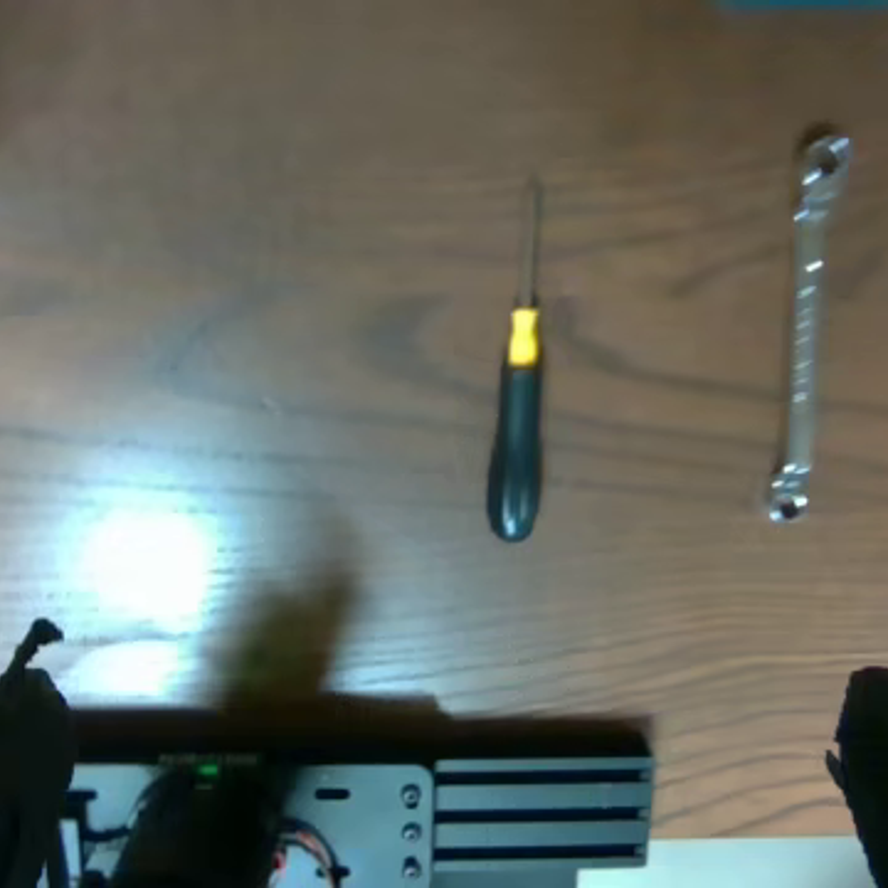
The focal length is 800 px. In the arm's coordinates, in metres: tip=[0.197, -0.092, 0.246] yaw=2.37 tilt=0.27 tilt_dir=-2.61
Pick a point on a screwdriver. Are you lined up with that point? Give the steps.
Screwdriver: pixel (516, 442)
Spot straight below the gripper: (406, 421)
Error right in the image ≈ 0.047 m
Error up in the image ≈ -0.007 m
Image right, in the arm's axes = (cos(yaw), sin(yaw)) = (cos(2.37), sin(2.37)) = (-0.717, 0.697)
Image up, in the arm's axes = (-sin(yaw), cos(yaw)) = (-0.697, -0.717)
Move = error right × image right + error up × image up = 0.047 × (-0.717, 0.697) + (-0.007) × (-0.697, -0.717) = (-0.029, 0.038) m
New position = tip + move = (0.197, -0.092) + (-0.029, 0.038) = (0.168, -0.054) m
Distance to move = √((-0.029)² + 0.038²) = 0.048 m
Lined up (within 0.02 m)? 0.048 ≥ 0.02, so no
